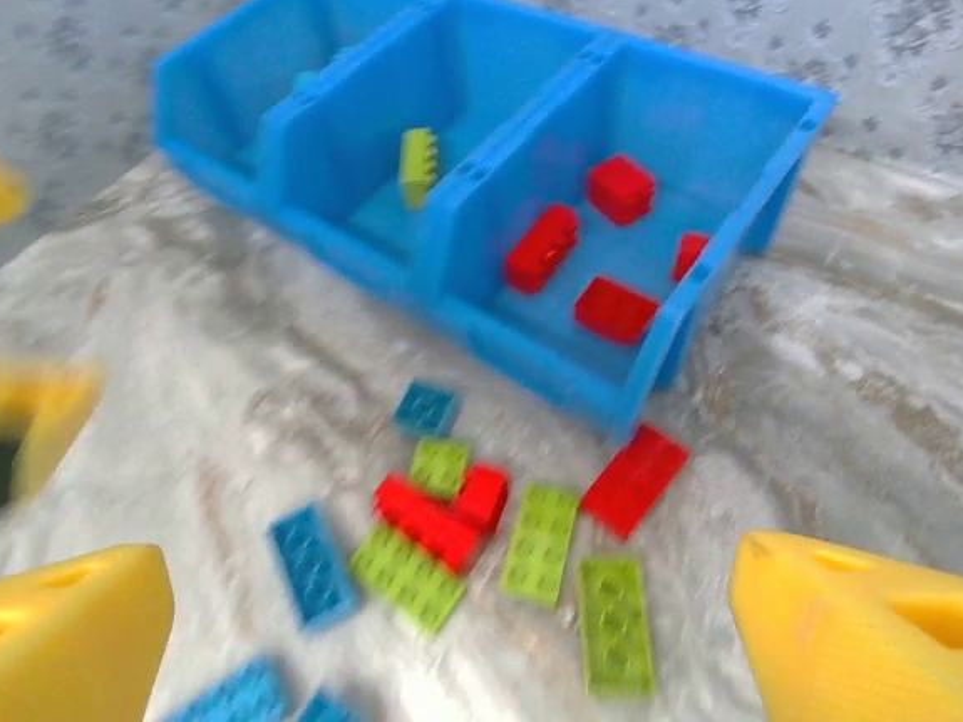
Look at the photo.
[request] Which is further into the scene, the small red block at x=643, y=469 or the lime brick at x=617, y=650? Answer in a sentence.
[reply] Given the small red block at x=643, y=469 and the lime brick at x=617, y=650, the farther one from the lens is the small red block.
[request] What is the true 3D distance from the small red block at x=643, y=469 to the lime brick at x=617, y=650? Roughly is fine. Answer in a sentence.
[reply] The estimated distance from the lime brick at x=617, y=650 to the small red block at x=643, y=469 is 10 cm.
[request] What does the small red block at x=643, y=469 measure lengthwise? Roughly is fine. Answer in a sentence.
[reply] The overall length of the small red block at x=643, y=469 works out to 6 cm.
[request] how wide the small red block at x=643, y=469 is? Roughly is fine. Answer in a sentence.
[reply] In reality, the small red block at x=643, y=469 is 3 cm wide.
